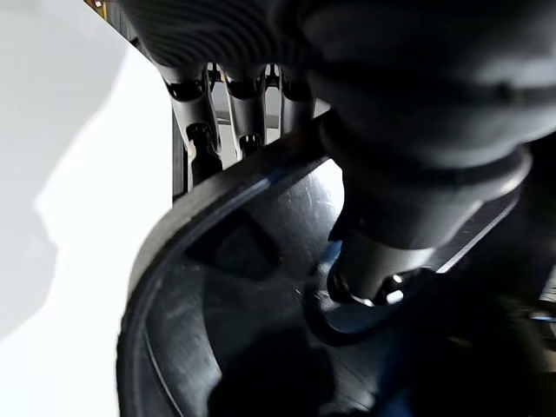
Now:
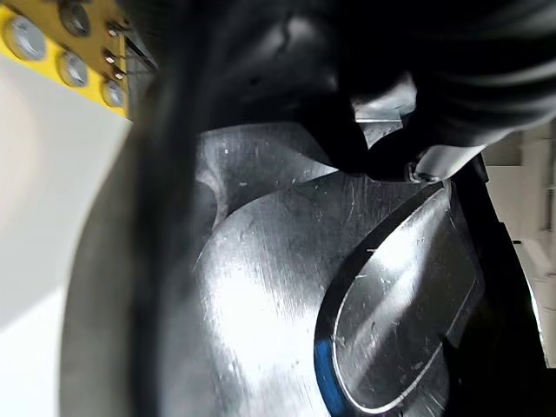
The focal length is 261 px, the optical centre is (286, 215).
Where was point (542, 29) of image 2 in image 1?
on the gripper
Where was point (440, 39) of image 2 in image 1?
on the gripper
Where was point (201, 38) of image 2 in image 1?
on the gripper
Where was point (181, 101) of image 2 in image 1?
on the gripper
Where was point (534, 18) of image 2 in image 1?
on the gripper
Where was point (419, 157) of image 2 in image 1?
on the gripper
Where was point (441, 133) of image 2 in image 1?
on the gripper
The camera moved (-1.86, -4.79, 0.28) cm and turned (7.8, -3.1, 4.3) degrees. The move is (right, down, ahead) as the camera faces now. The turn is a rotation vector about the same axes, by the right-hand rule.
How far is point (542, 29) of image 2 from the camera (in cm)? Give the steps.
Same point in image 1: it moves with the camera, so can't triangulate
Depth by eye ≈ 3.8 cm
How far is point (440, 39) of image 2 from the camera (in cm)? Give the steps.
Same point in image 1: it moves with the camera, so can't triangulate
Depth by eye ≈ 4.6 cm
